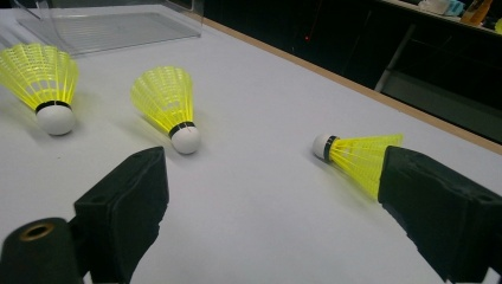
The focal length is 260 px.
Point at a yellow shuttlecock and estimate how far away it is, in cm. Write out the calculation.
Pixel: (161, 91)
Endpoints: (145, 72), (195, 125)
Apparent size = √((195 - 145)² + (125 - 72)²) = 73 px
Actual size ≈ 6.8 cm
Distance from the camera = focal length × actual size / apparent size = 260 × 6.8 / 73 = 24.2 cm
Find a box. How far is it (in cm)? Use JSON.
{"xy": [84, 26], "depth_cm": 33.9}
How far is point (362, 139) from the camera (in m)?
0.246
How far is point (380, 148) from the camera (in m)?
0.223
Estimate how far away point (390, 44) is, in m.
1.508
